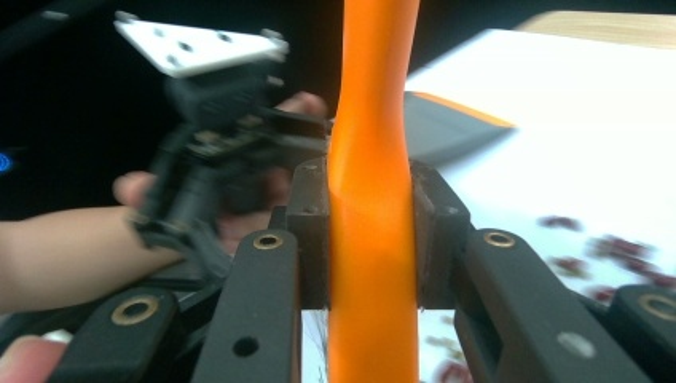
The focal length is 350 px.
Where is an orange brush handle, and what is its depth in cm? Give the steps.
Pixel: (372, 315)
Edges: (330, 191), (410, 191)
Size in the image = 410 - 330 = 80 px
Physical size: about 1.9 cm
Depth = focal length * physical size / size in the image = 350 * 1.9 / 80 = 8.3 cm
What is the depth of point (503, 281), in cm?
6.0
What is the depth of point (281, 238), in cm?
7.1
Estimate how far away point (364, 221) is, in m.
0.078
